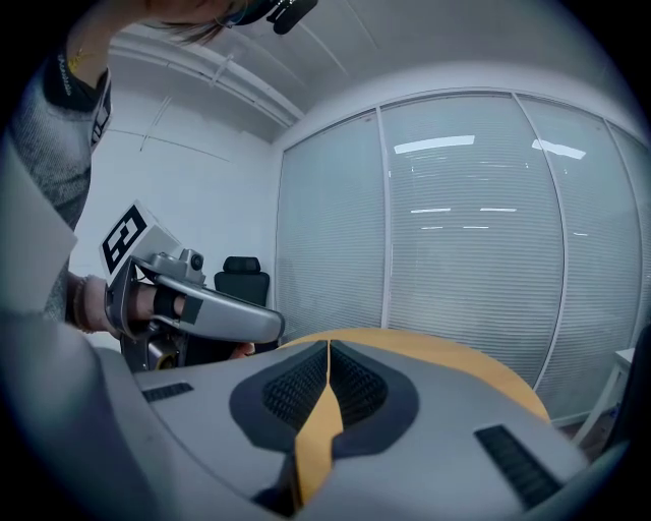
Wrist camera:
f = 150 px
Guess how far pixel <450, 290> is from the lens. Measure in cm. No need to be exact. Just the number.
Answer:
71
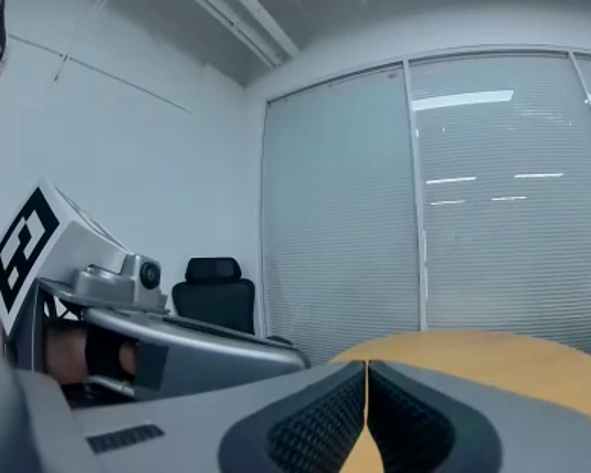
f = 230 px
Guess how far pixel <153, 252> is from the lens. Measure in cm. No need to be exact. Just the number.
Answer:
134
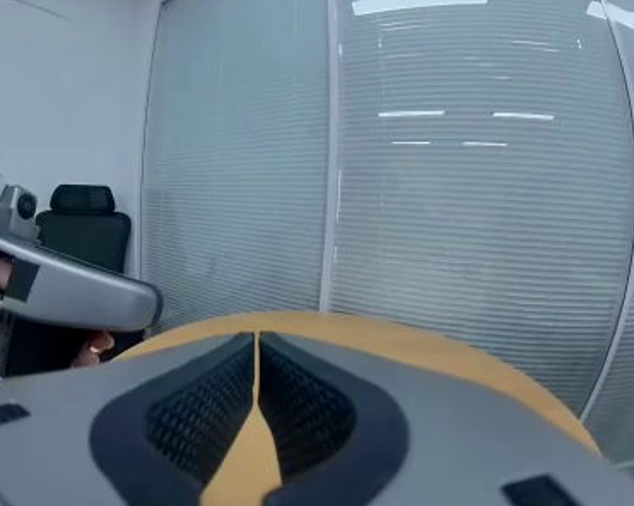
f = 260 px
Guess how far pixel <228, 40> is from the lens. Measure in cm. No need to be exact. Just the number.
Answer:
88
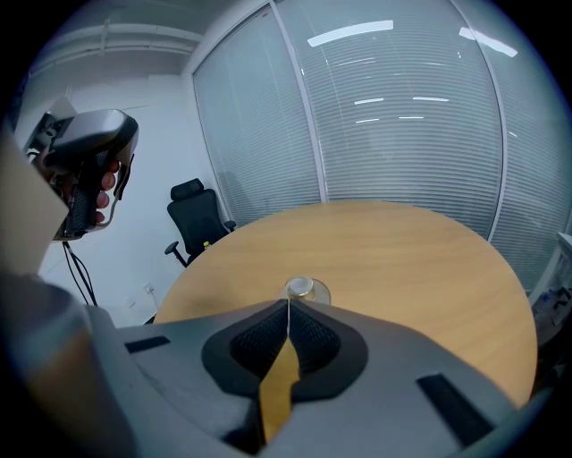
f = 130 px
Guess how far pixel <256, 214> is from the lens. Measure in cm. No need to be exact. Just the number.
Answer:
121
